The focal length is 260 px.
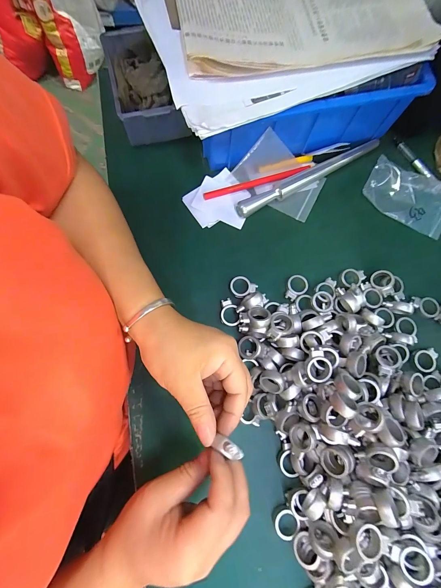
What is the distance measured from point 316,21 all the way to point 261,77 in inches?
4.02

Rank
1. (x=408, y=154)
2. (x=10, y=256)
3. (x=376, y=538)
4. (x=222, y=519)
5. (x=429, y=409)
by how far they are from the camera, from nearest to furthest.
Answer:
(x=10, y=256) → (x=222, y=519) → (x=376, y=538) → (x=429, y=409) → (x=408, y=154)

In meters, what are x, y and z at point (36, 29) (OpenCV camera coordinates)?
(-0.905, -1.298, 1.269)

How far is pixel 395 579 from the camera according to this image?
0.721ft

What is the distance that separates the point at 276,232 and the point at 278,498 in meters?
0.306

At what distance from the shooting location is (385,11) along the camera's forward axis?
28.6 cm

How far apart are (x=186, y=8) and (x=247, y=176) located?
183mm

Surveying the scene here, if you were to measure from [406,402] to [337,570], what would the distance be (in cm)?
16.5

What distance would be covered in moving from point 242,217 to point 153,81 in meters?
0.202

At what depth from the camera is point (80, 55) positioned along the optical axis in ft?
4.370

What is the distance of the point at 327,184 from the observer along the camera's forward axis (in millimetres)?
364

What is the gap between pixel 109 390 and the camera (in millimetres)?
219

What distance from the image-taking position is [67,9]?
1.248 m

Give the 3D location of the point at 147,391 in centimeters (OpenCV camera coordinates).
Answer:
(-8.2, 10.9, 29.0)

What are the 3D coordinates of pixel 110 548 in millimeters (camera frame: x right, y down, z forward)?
(-83, 192, 194)

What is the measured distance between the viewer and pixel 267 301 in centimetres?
31.5

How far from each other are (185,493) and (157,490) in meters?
0.022

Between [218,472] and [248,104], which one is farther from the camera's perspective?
[248,104]

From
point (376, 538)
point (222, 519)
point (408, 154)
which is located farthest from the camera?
point (408, 154)

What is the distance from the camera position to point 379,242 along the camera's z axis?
1.136 ft

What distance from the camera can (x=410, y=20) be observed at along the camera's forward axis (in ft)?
0.925

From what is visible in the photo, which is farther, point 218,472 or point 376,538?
point 376,538

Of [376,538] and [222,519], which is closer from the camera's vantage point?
[222,519]
